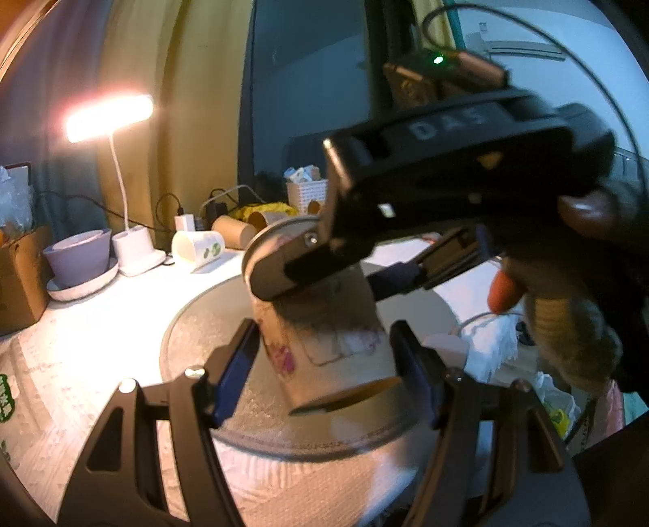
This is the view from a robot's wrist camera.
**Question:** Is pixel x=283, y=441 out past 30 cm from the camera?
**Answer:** No

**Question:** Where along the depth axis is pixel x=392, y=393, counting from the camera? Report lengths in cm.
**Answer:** 15.6 cm

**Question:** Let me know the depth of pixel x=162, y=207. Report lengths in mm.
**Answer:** 467 mm

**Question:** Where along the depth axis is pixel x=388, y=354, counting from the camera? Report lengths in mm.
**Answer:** 97 mm

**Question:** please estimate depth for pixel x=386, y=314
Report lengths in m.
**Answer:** 0.251 m

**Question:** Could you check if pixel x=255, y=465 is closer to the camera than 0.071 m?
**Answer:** No

